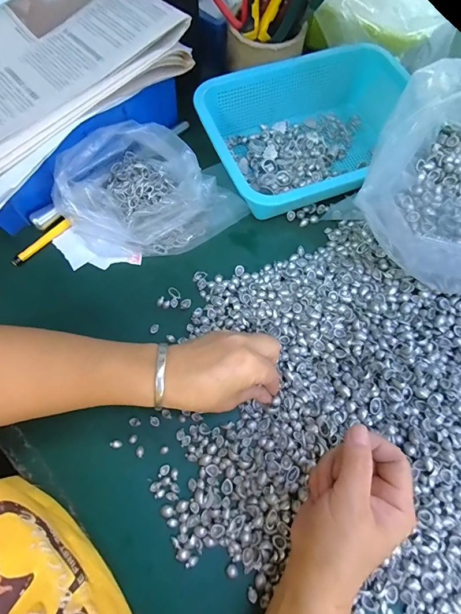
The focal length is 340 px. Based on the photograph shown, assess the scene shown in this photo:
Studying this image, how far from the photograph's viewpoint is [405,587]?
28.5cm

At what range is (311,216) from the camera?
1.380ft

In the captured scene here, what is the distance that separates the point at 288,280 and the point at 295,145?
0.201m

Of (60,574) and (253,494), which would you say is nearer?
(60,574)

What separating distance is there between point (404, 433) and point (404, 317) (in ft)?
0.371

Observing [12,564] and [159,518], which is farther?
[159,518]

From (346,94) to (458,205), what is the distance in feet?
0.808

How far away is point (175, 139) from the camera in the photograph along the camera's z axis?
1.336ft

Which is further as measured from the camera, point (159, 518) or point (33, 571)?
point (159, 518)

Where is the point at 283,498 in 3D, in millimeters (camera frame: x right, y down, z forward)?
(48, 172, 305)

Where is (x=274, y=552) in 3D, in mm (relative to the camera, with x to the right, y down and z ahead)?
(38, 210, 289)

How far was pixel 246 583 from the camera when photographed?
0.936 ft

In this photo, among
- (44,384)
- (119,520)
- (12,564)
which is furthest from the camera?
(119,520)

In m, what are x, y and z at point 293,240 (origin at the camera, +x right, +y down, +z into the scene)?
(0.078, -0.082, 0.416)

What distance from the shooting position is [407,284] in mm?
348

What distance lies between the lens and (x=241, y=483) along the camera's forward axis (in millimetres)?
310

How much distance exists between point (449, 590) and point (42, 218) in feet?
1.762

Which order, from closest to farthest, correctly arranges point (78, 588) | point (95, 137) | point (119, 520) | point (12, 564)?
point (12, 564) < point (78, 588) < point (119, 520) < point (95, 137)

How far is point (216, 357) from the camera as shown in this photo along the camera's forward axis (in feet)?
0.911

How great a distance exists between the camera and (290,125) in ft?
1.523

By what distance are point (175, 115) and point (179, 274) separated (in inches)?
8.91

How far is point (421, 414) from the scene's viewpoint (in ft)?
1.052

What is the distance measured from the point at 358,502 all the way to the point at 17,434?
12.26 inches
